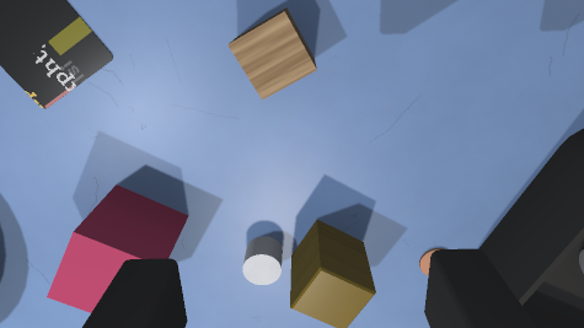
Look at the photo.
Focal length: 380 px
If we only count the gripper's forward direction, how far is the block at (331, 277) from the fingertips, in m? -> 0.091 m.
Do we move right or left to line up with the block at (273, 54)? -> Left.
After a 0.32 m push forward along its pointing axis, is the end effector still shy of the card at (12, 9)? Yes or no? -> No.
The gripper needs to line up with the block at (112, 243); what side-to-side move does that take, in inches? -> 3.8 in left.
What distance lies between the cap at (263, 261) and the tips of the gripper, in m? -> 0.152 m.
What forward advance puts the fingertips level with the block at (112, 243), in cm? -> 9.2 cm.
